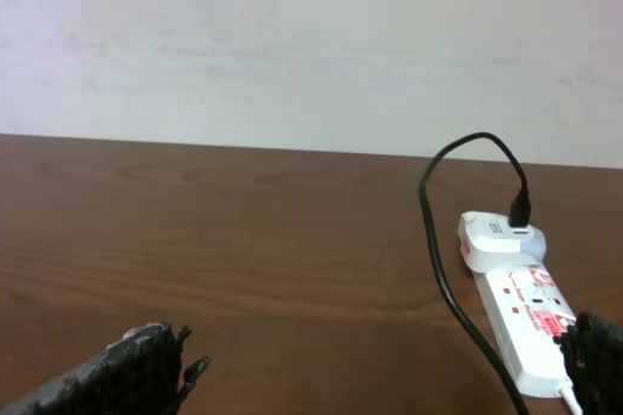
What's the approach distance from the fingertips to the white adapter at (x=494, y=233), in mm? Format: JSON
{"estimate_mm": 236}
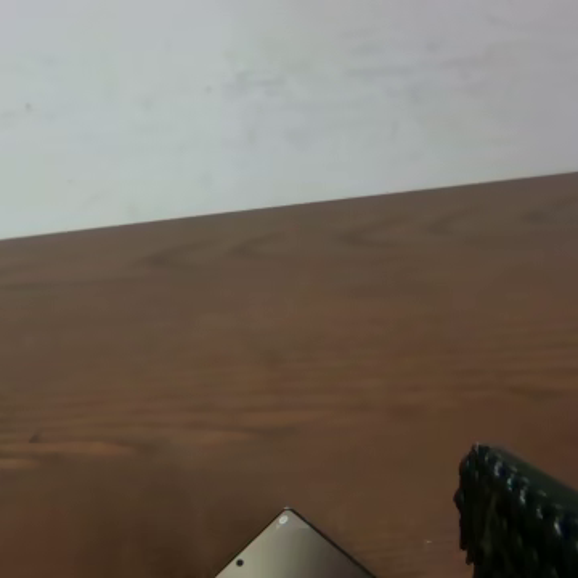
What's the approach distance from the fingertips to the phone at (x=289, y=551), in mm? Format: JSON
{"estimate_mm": 93}
